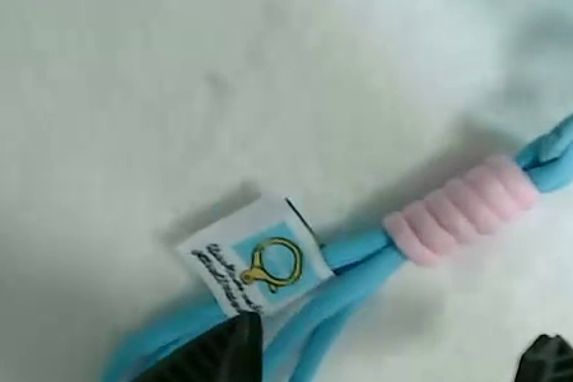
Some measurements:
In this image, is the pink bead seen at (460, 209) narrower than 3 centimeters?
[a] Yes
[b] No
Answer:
[a]
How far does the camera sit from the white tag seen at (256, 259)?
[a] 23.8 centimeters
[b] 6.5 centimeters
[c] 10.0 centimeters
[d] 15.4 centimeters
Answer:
[d]
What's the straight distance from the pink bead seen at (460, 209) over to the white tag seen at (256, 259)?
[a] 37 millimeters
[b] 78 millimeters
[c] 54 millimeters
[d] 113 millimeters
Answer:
[c]
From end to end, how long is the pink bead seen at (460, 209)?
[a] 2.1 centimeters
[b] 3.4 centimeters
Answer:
[b]
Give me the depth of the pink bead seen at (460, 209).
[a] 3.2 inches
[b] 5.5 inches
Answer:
[b]
